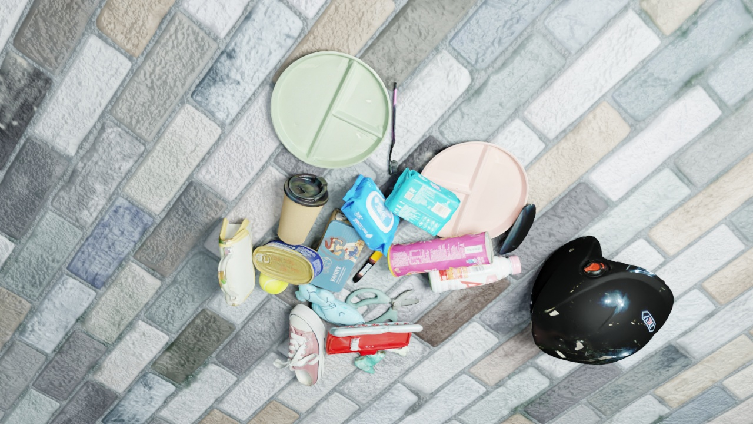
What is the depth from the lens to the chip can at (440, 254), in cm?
112.7
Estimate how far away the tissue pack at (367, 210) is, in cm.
109.5
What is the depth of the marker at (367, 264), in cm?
120.2
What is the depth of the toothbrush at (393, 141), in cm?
105.5
